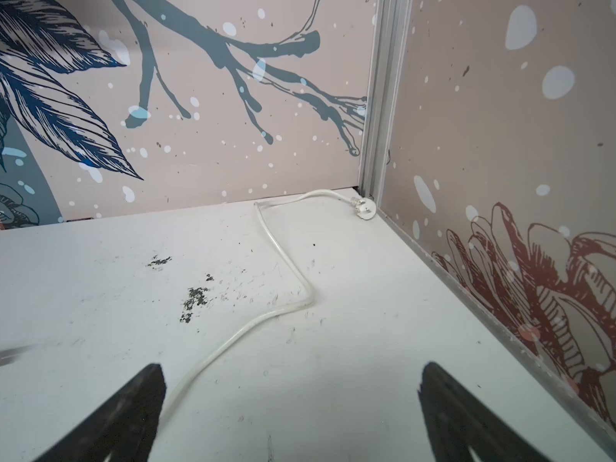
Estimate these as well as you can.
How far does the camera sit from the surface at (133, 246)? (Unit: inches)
13.9 in
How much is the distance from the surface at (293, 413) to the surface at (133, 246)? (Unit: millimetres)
305 mm
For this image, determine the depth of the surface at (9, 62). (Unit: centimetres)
32.3 cm
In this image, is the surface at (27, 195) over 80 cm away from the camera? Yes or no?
no
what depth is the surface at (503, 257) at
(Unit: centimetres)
30.2 cm
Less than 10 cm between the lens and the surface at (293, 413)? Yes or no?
no
